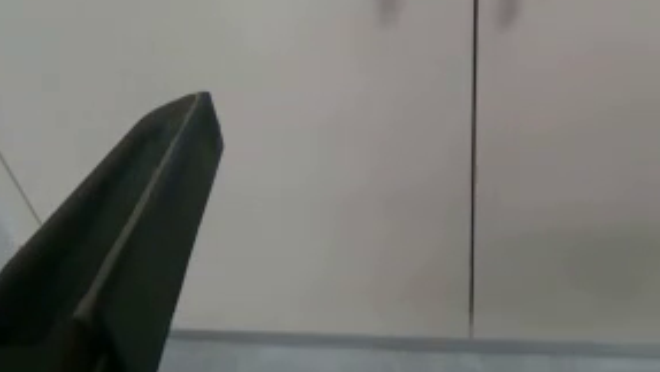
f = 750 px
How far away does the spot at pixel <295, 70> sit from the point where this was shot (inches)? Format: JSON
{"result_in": 21.0}
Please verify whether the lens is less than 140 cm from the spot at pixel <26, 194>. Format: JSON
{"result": true}
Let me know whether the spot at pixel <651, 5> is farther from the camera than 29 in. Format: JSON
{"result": false}
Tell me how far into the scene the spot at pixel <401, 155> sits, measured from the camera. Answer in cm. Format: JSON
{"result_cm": 58.1}
